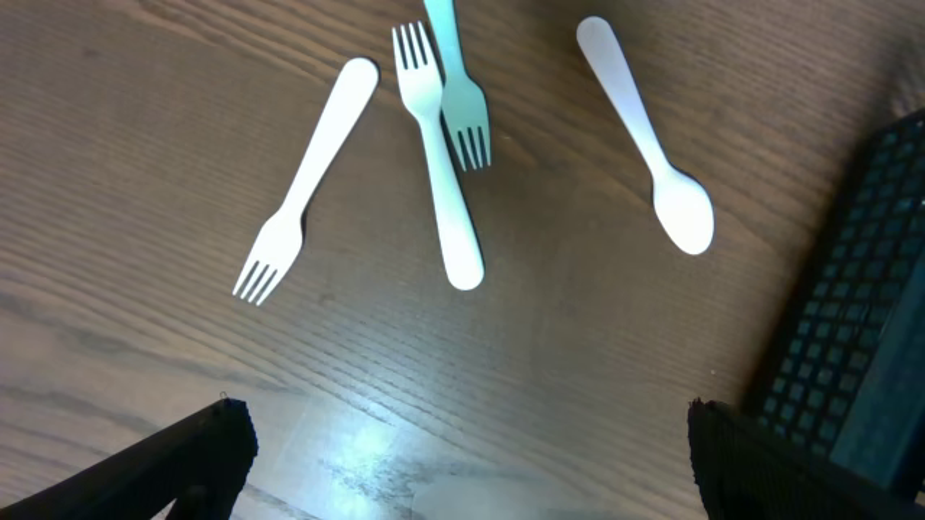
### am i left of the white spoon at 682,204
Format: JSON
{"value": true}

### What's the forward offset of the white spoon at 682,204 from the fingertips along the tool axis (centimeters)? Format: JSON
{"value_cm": 20}

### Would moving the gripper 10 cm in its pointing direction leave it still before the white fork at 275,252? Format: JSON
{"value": true}

